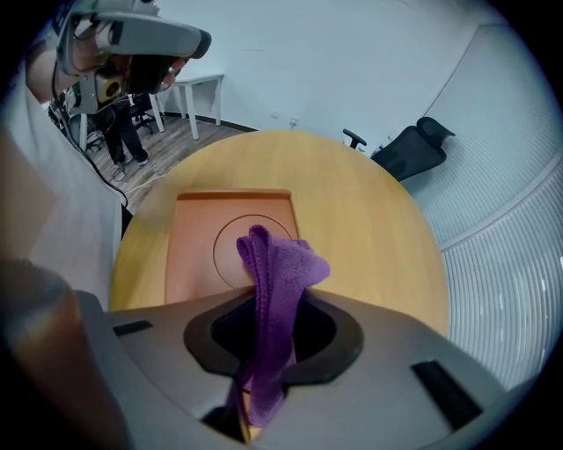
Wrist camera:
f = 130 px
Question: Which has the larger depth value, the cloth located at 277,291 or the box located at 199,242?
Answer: The box.

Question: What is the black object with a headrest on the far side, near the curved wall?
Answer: An office chair

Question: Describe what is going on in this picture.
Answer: A gripper is holding a crumpled purple cloth over a round wooden table, where a flat orange-brown tray with a circle marked on it is lying. Someone on the left is holding another grey device with a cable. Behind them are white walls, a white table and black chairs.

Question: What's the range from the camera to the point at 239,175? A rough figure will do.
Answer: 27 centimeters.

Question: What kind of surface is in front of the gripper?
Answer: It is a round table with a light, yellowish wood-coloured top.

